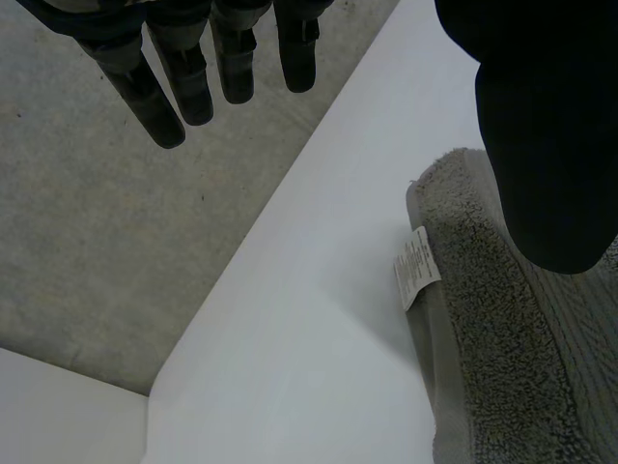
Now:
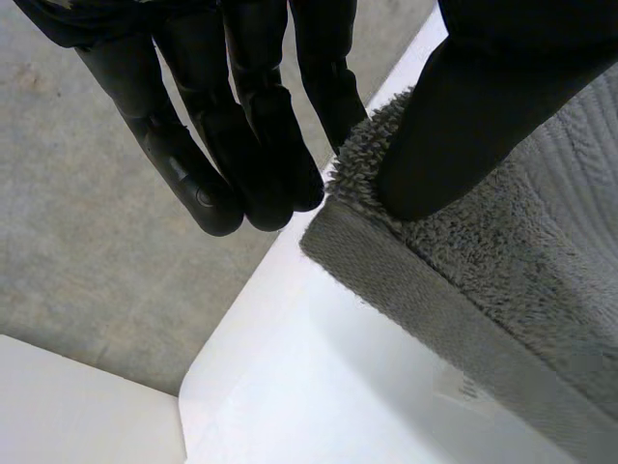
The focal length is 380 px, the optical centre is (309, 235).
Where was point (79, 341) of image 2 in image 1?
[53, 345]
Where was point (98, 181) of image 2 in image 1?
[61, 195]
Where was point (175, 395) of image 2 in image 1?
[146, 396]
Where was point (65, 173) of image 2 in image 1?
[29, 188]
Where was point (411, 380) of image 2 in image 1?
[310, 385]
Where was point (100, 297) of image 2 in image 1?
[71, 303]
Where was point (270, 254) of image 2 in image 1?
[234, 259]
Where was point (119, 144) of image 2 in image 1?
[80, 159]
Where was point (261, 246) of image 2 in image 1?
[226, 250]
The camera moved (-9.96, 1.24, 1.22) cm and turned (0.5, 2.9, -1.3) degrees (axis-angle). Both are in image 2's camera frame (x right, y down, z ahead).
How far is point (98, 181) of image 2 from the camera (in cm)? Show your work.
Same point in image 1: (61, 195)
Lens distortion: small
With the camera's turn undone = (61, 195) rotated by (-0.5, -2.9, 1.3) degrees = (34, 191)
Disparity in x = 34 - 98 = -64 px
Pixels from centre = 34 - 309 = -275 px
Depth = (focal length * move right - pixels from centre * move ahead) / disparity = (380 * (-9.96) - (-275) * 1.22) / (-64) = (-3784.8 - (-335.5)) / (-64) = -3449.3 / (-64) = 53.9 cm
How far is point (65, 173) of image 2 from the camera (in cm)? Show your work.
Same point in image 1: (29, 188)
Lens distortion: small
With the camera's turn undone = (29, 188) rotated by (-0.5, -2.9, 1.3) degrees = (0, 183)
Disparity in x = 0 - 65 = -65 px
Pixels from centre = 0 - 309 = -309 px
Depth = (focal length * move right - pixels from centre * move ahead) / disparity = (380 * (-9.96) - (-309) * 1.22) / (-65) = (-3784.8 - (-376.98)) / (-65) = -3407.82 / (-65) = 52.4 cm
